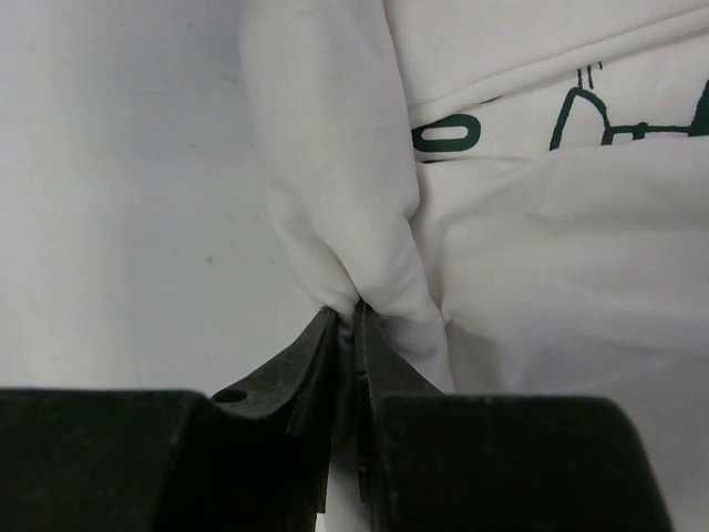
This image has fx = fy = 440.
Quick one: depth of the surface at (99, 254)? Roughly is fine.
Depth: 0.23 m.

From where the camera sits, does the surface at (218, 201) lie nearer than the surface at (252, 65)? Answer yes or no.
No.

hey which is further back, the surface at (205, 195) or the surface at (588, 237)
The surface at (205, 195), it's more distant.

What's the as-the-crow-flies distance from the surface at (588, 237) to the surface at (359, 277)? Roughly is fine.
Roughly 0.07 m.

